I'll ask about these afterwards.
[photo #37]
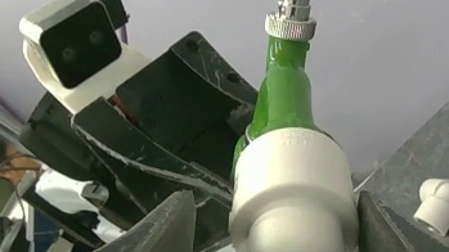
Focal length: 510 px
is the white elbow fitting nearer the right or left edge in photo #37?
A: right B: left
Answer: A
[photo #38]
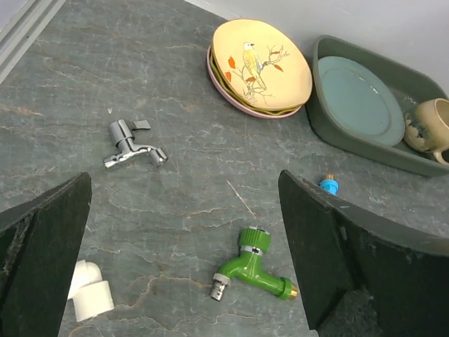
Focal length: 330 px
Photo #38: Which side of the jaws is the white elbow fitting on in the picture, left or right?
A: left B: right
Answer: A
